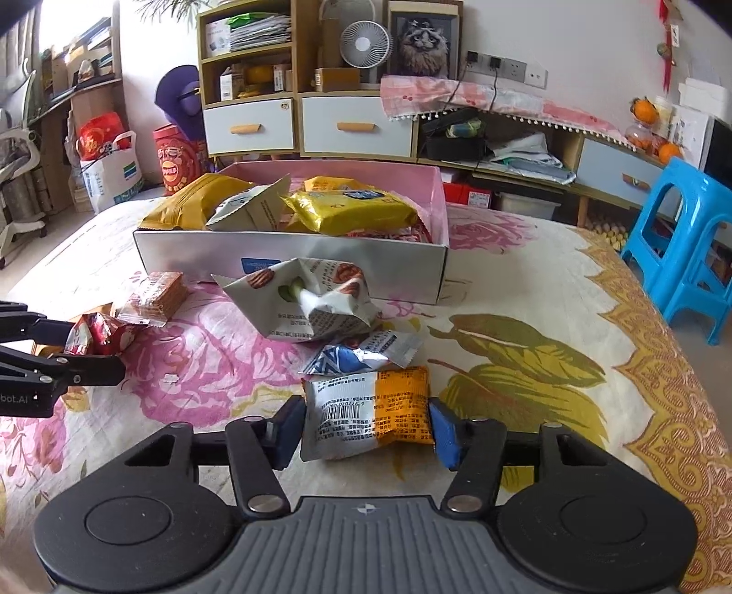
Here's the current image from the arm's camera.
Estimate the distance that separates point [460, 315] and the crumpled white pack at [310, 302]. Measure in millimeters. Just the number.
113

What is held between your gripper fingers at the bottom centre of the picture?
It is a shiny silver and orange packet.

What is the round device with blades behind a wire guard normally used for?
Blowing air to cool people

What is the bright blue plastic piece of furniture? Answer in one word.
Stool

